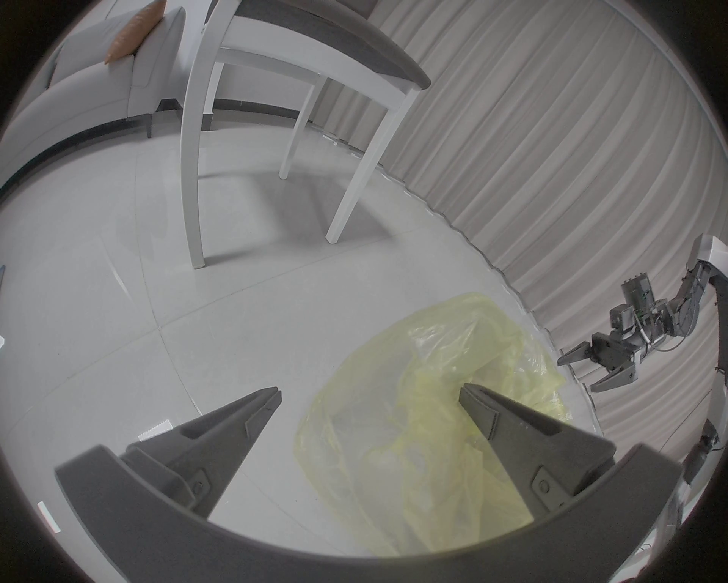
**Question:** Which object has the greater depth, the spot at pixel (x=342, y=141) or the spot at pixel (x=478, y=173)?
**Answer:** spot at pixel (x=342, y=141)

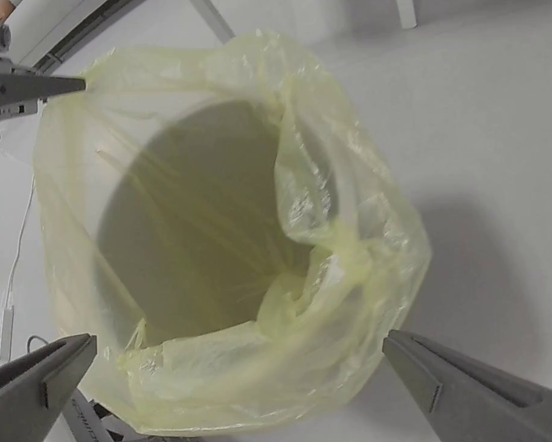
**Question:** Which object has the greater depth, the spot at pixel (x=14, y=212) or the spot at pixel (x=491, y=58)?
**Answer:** spot at pixel (x=14, y=212)

